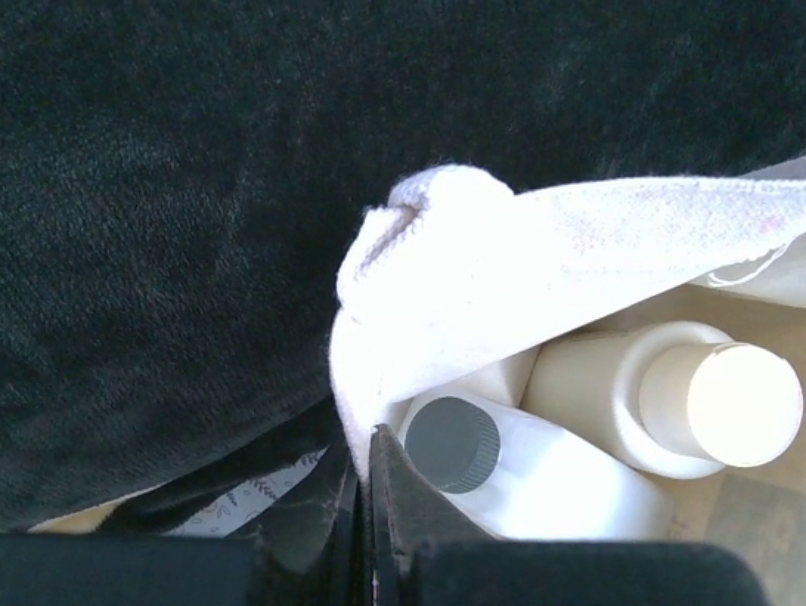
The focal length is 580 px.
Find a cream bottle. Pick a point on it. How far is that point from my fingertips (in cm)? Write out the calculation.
Where the fingertips would meet: pixel (360, 435), depth ≈ 14.9 cm
Cream bottle: pixel (681, 399), depth ≈ 21.1 cm
Forward = object depth − fingertip depth = 21.1 − 14.9 = 6.2 cm
Right of the fingertips ≈ 11.7 cm
Down from the fingertips ≈ -0.5 cm
Total distance = √(forward² + right² + down²) = √(6.2² + 11.7² + (-0.5)²) = 13.3 cm
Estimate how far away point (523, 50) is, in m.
0.147
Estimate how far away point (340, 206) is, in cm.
15.1
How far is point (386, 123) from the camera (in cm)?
14.4
